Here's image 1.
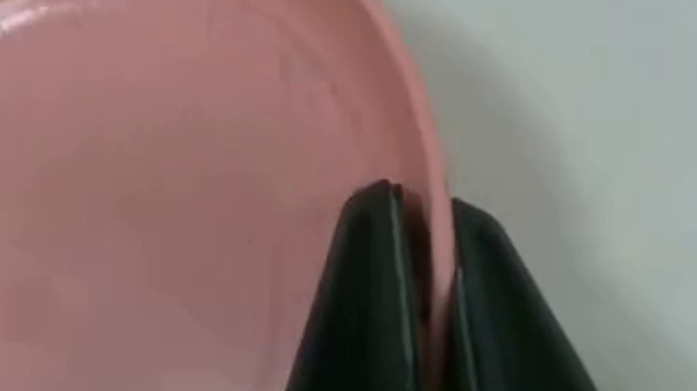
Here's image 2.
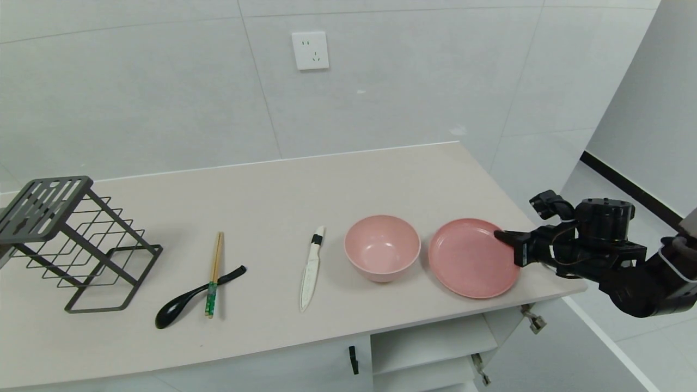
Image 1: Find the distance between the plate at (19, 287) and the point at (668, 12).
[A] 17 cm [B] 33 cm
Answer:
A
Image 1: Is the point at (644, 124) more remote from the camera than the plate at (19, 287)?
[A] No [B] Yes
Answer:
B
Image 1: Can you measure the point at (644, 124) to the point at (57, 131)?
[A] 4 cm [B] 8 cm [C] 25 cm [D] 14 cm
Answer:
D
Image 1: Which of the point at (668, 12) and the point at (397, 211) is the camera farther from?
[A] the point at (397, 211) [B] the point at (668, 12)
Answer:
B
